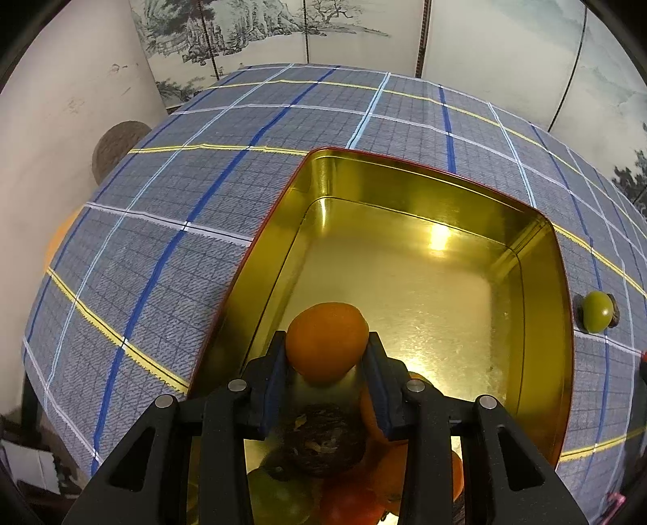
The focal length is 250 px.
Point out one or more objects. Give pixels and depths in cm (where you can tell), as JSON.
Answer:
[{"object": "gold-lined red tin", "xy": [404, 181], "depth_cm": 14.8}, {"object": "small orange fruit", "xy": [326, 341], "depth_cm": 9.7}, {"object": "green fruit", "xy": [597, 312]}, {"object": "dark wrinkled fruit", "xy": [323, 440], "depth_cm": 8.9}]

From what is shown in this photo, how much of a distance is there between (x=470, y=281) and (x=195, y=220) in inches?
8.52

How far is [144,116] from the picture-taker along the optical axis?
99.1cm

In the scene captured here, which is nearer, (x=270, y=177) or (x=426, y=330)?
(x=426, y=330)

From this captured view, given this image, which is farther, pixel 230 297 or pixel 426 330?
pixel 426 330

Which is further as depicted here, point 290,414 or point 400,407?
point 290,414

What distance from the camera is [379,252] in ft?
0.530

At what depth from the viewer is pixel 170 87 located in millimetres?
934

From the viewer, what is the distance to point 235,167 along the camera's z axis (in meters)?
0.213

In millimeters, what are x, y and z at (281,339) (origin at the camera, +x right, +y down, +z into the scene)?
(-19, 30, 109)

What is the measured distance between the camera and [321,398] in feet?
0.398

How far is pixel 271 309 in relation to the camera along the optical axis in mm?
144

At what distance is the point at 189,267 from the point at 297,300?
3.41 inches

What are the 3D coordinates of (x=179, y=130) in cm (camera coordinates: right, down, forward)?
(-21.1, -20.9, 27.3)

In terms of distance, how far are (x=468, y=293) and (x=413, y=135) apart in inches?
7.53

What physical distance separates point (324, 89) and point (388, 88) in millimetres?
105

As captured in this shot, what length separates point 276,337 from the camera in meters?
0.109

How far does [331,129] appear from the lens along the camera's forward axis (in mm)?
239
